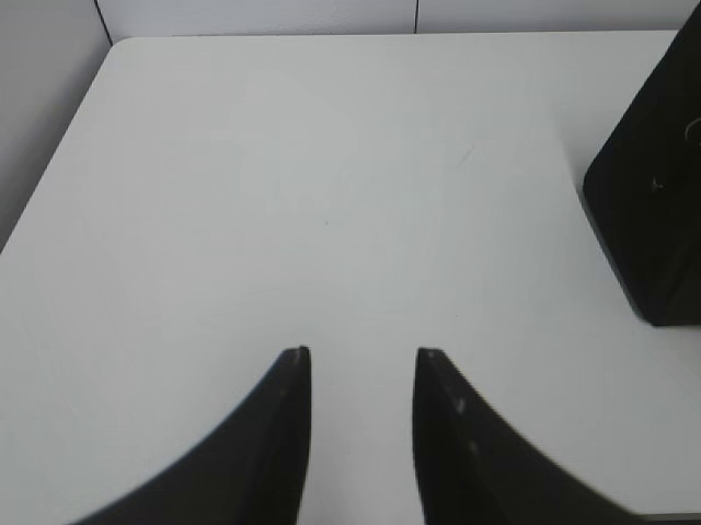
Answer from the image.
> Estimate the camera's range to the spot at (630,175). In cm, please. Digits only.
39.7
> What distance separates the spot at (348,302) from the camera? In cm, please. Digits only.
38.6
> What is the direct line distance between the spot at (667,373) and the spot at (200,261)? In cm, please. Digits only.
33.3
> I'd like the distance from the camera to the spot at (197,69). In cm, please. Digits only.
59.5
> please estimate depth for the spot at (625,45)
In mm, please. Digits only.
635
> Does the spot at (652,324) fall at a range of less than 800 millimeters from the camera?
Yes
